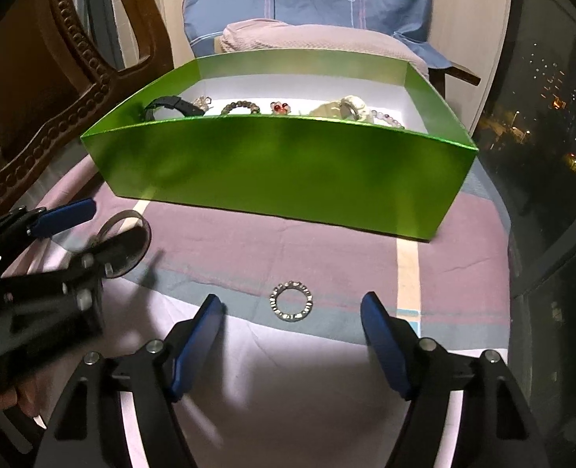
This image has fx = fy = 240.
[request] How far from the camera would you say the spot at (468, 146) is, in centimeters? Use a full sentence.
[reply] The spot at (468, 146) is at a depth of 8.4 centimeters.
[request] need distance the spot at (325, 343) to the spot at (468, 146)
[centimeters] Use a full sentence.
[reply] A string stretched from the spot at (325, 343) to the spot at (468, 146) would measure 11.7 centimeters.
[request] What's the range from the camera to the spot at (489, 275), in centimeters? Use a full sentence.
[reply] Measured from the camera, the spot at (489, 275) is 12.0 centimeters away.
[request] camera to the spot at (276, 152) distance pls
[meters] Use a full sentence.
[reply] The depth of the spot at (276, 152) is 0.118 meters.
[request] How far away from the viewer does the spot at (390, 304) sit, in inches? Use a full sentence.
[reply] The spot at (390, 304) appears at a camera distance of 4.7 inches.
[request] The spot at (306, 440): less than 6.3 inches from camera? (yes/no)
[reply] yes
